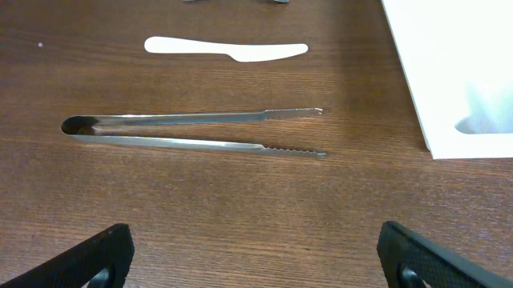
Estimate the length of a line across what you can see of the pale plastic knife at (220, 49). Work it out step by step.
True span ≈ 17.0 cm
Edges: (144, 46), (298, 54)
Span in the image = √((298 - 144)² + (54 - 46)²) = 154 px
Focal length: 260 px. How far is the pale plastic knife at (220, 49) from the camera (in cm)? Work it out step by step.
Depth = focal length × true span / span in the image = 260 × 17.0 / 154 = 28.7 cm
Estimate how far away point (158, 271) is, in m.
0.182
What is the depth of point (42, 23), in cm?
32.7
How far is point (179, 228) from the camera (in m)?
0.194
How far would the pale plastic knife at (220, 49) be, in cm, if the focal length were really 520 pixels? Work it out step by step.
Depth = focal length × true span / span in the image = 520 × 17.0 / 154 = 57.4 cm
